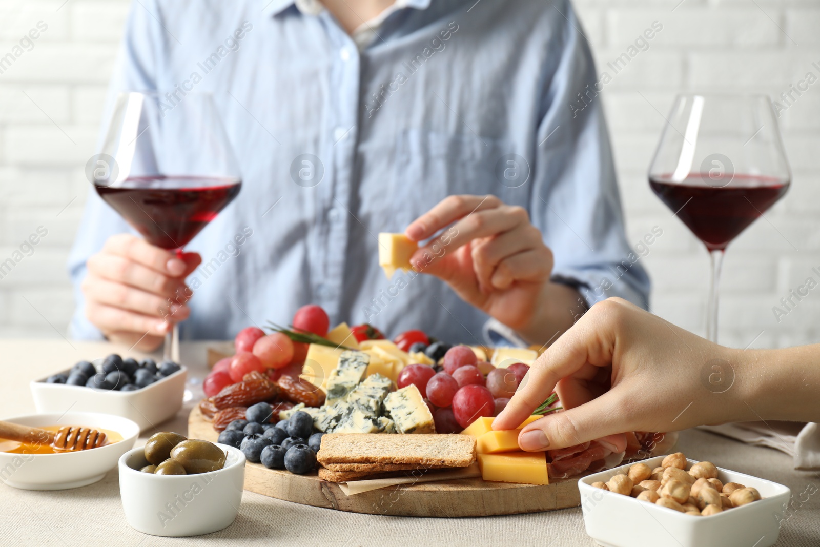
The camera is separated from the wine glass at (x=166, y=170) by 87.8 cm.
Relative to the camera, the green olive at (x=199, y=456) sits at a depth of 67.5 cm.
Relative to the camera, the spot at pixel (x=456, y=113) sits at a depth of 121.6 cm.
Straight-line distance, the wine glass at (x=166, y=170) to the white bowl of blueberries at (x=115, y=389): 17.8 cm.
